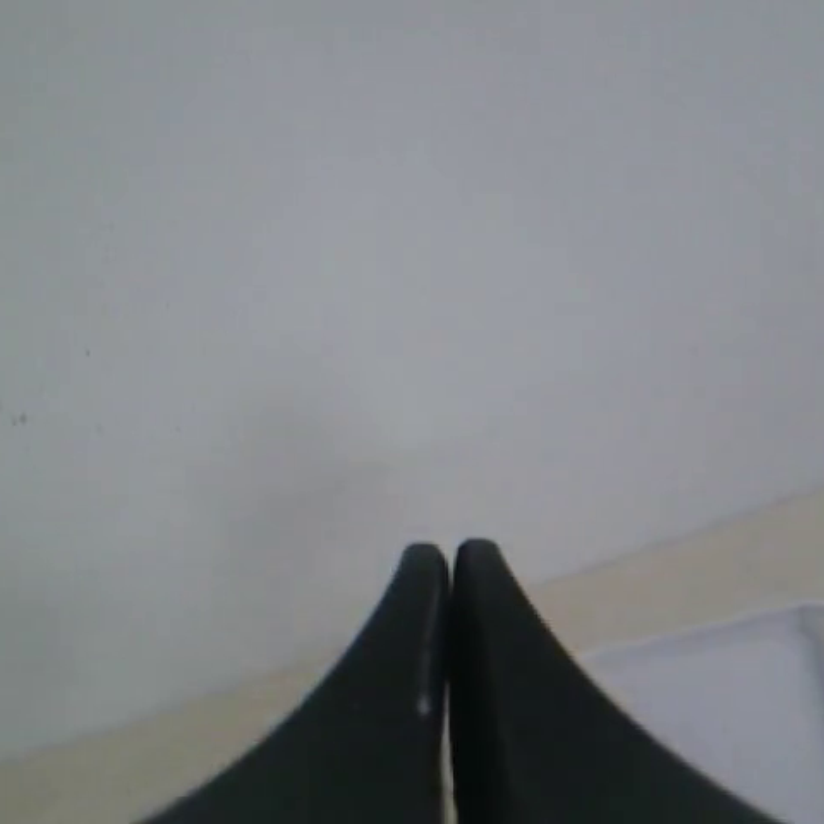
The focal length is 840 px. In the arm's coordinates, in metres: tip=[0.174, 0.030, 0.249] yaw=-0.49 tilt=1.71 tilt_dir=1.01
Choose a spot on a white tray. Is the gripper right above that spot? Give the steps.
White tray: at (764, 699)
Spot straight below the gripper: below the picture
Error right in the picture: about 0.064 m
Error up in the picture: about 0.321 m
Picture right, in the arm's axes = (cos(yaw), sin(yaw)) = (cos(-0.49), sin(-0.49)) = (0.882, -0.471)
Picture up, in the arm's axes = (-sin(yaw), cos(yaw)) = (0.471, 0.882)
Move = error right * picture right + error up * picture up = 0.064 * (0.882, -0.471) + 0.321 * (0.471, 0.882) = (0.208, 0.253) m
Goal = tip + move = (0.174, 0.030) + (0.208, 0.253) = (0.382, 0.283) m
Distance to move = sqrt(0.208^2 + 0.253^2) = 0.328 m
Lined up (within 0.02 m)? 0.328 >= 0.02, so no
